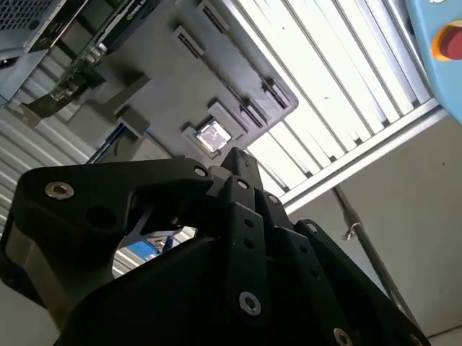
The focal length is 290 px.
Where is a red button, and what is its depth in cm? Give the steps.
Position in the image: (450, 50)
Edge pixels: (450, 26), (450, 58)
Size in pixels = 58 − 26 = 32 px
Actual size ≈ 3.0 cm
Distance = focal length × actual size / size in pixels = 290 × 3.0 / 32 = 27.2 cm
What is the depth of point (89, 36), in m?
0.321
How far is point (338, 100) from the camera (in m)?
0.354
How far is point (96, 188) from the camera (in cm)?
7.8
